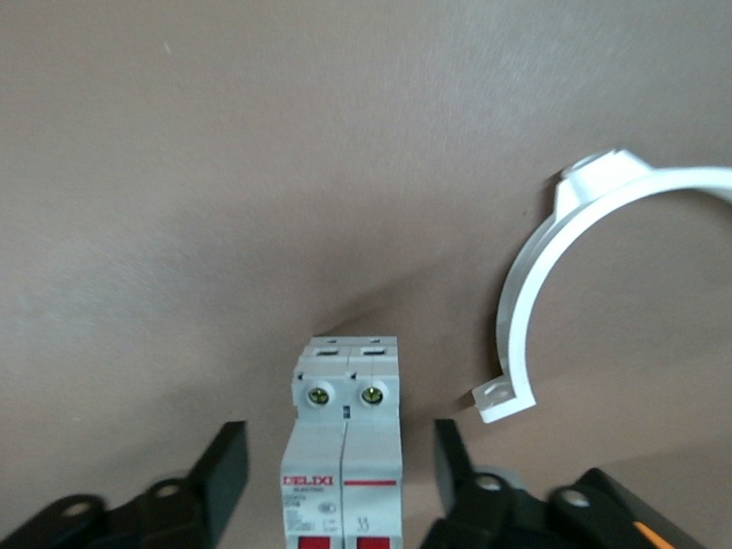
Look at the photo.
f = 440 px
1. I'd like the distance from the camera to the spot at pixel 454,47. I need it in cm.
It's roughly 15.4 centimeters from the lens.
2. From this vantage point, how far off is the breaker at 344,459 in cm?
Close to 12.8 centimeters.
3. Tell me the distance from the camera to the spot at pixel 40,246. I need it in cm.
Looks like 17.7 centimeters.
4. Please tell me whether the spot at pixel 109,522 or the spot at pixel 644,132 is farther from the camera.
That would be the spot at pixel 644,132.
